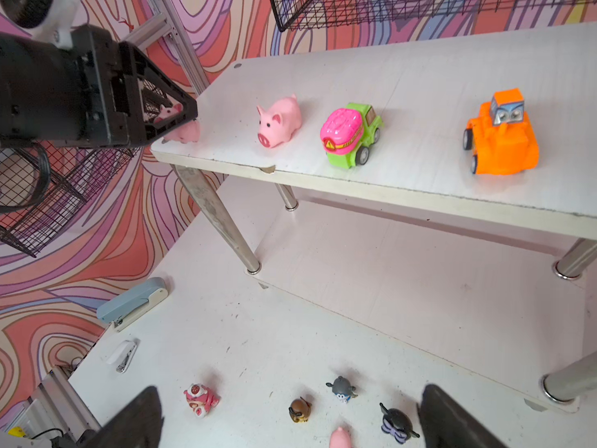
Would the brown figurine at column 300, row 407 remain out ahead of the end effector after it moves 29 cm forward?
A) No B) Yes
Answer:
A)
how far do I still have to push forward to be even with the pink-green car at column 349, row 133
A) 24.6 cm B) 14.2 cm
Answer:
B)
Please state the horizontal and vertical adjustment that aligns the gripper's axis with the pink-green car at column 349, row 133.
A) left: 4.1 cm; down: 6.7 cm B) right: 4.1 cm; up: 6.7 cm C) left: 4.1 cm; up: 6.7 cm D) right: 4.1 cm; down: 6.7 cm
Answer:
B)
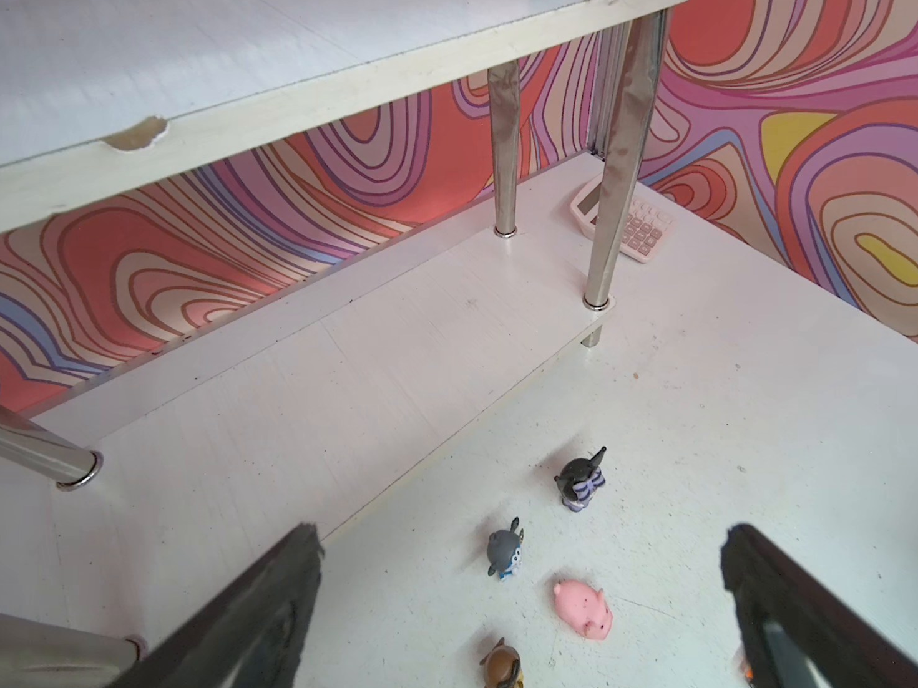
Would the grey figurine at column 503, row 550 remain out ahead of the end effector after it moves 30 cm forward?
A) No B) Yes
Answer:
A)
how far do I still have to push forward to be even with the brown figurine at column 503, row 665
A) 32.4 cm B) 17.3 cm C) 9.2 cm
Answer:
C)
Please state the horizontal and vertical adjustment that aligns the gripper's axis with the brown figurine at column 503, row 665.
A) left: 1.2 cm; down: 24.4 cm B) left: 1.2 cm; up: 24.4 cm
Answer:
A)
